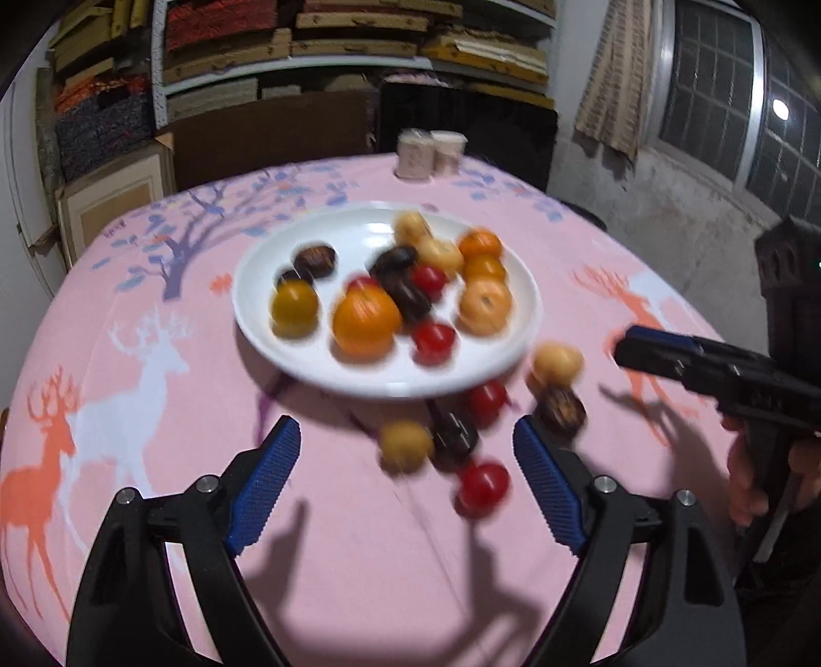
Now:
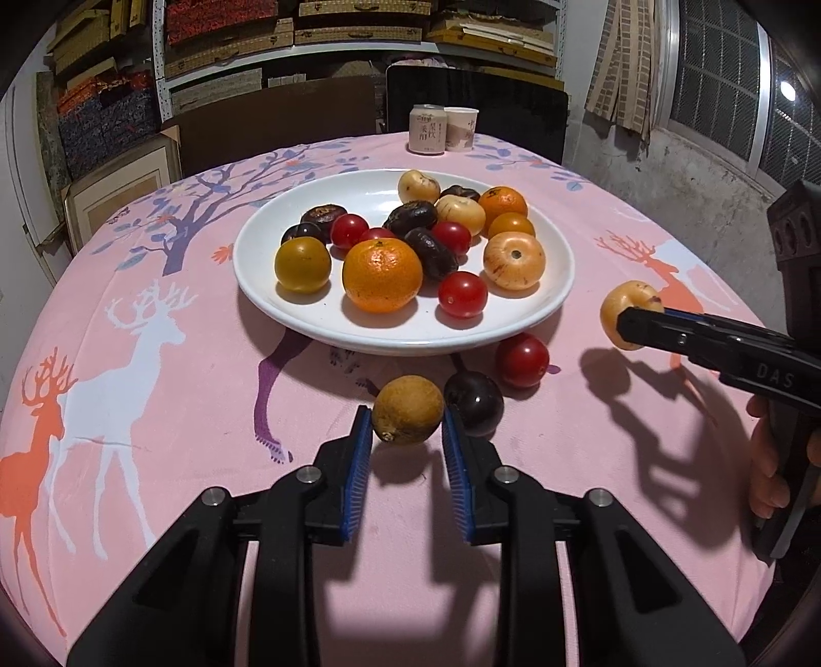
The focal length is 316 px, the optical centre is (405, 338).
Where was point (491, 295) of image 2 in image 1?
[463, 340]
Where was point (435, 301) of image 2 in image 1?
[412, 344]
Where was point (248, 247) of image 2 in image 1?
[243, 284]
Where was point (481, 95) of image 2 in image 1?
[471, 113]
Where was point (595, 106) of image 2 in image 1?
[584, 126]
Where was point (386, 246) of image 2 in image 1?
[367, 296]
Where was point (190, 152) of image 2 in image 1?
[183, 162]
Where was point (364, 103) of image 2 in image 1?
[355, 120]
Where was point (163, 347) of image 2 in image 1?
[168, 374]
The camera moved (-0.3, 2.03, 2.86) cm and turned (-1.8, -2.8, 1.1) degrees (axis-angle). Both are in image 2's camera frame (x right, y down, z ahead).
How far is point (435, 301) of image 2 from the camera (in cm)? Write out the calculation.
Match in image 1: (412, 344)
Lens distortion: small
With the camera's turn undone = (412, 344) rotated by (1.8, 2.8, -1.1) degrees = (427, 334)
Shift in y = 334 - 301 = 33 px
Pixels from centre = 334 - 338 = -4 px
Depth = (focal length * move down - pixels from centre * move ahead) / shift = (316 * 2.03 - (-4) * 2.86) / 33 = (641.48 - (-11.44)) / 33 = 652.92 / 33 = 19.8 cm
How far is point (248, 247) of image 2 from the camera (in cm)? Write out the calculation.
Match in image 1: (243, 284)
Lens distortion: too large to triangulate
Estimated depth ~ 20.4 cm
